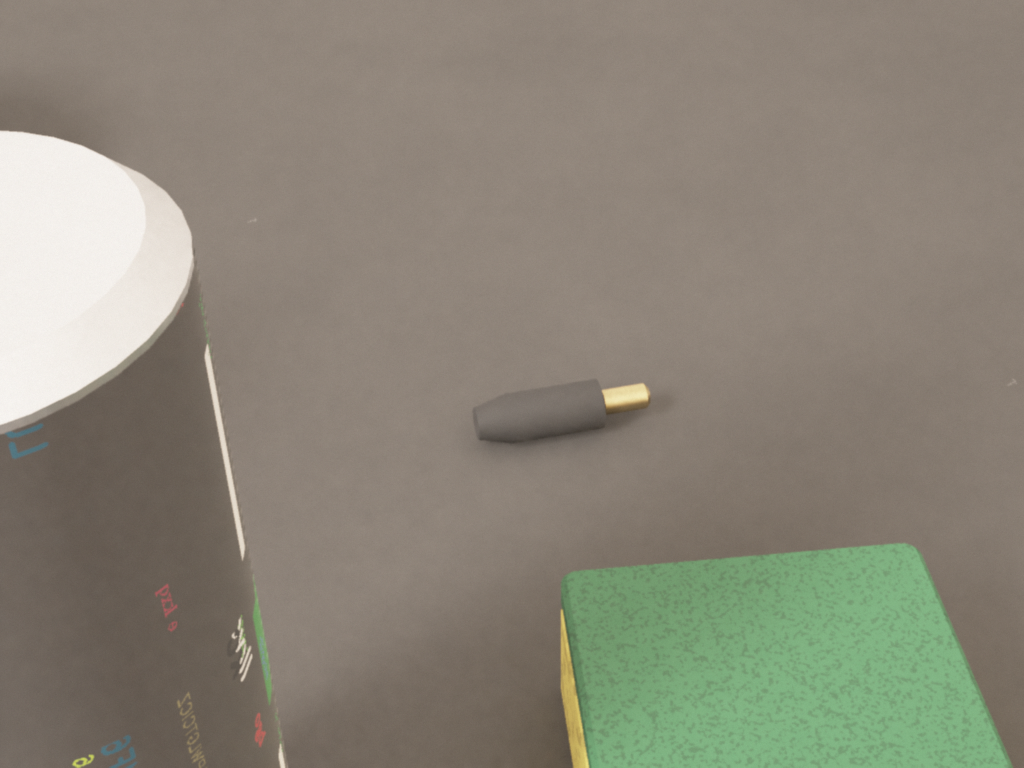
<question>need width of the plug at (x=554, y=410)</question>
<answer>1.1 centimeters</answer>
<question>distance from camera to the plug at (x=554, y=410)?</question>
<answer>32.3 centimeters</answer>
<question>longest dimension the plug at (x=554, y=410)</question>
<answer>3.9 centimeters</answer>
